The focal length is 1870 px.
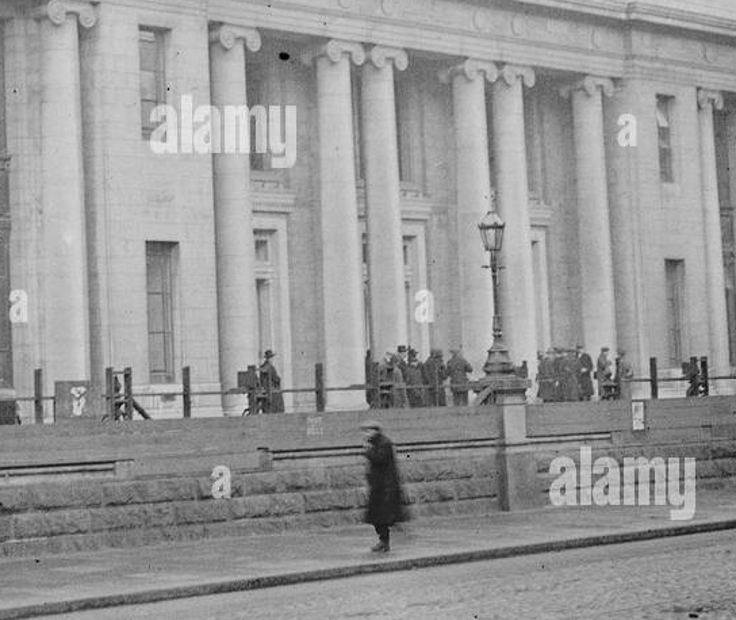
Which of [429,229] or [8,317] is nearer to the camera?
[8,317]

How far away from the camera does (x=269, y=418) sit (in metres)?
30.7

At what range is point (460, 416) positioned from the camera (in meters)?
34.2

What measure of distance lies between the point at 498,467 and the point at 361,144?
51.4ft

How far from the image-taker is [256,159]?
148 feet

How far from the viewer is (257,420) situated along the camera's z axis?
30480 millimetres

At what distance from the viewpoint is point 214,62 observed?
42.2m

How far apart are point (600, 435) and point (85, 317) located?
34.1ft

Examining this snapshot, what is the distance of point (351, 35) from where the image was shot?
148 feet

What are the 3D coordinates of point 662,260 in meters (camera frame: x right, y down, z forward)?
(8.39, -1.44, 54.33)

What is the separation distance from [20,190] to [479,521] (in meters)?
12.5

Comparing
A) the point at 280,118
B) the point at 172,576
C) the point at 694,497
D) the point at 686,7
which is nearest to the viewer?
the point at 172,576

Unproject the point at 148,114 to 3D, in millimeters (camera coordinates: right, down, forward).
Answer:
(-4679, -4161, 39513)

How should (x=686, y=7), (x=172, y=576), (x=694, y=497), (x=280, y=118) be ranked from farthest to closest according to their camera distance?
(x=686, y=7) → (x=280, y=118) → (x=694, y=497) → (x=172, y=576)

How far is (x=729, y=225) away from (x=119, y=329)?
2695 centimetres

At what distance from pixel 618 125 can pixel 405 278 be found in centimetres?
982

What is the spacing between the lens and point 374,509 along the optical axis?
83.6ft

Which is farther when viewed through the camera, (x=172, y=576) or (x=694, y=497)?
(x=694, y=497)

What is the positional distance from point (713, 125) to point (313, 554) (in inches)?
1414

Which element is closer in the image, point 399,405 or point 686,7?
point 399,405

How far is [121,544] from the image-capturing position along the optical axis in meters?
27.0

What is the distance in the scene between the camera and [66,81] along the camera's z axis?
3730 centimetres

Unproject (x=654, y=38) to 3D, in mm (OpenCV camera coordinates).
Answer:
(8204, -7801, 54105)
